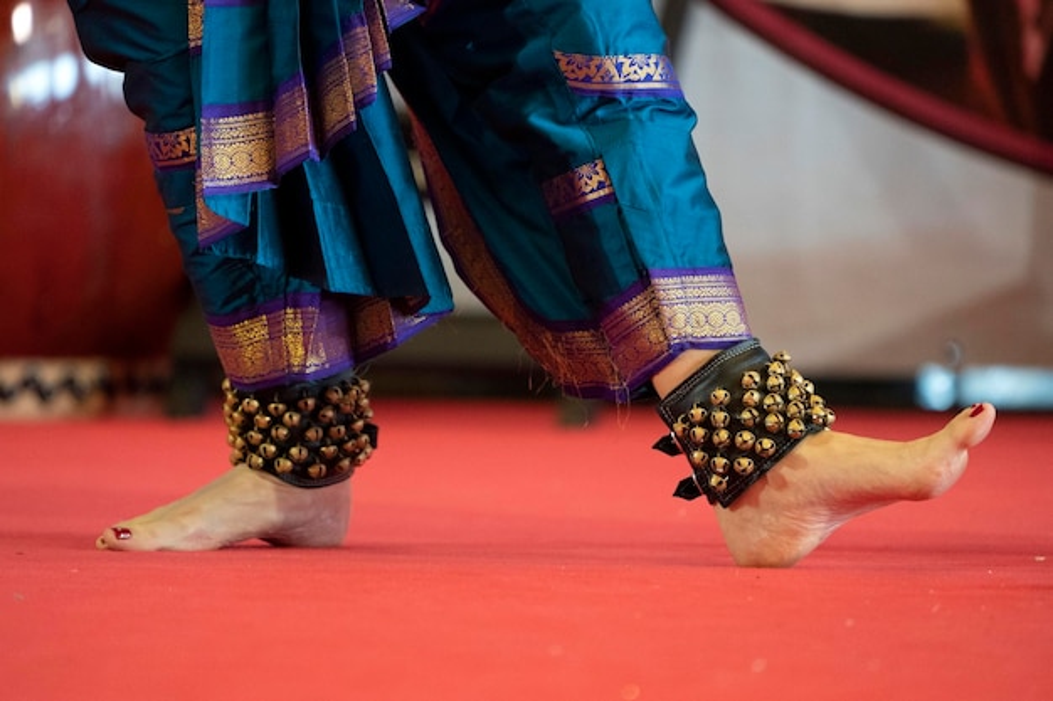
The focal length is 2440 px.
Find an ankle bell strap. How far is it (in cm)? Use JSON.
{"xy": [739, 421], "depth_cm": 188.9}
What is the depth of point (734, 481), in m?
1.896
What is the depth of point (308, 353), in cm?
211.3
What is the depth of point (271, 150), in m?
1.986
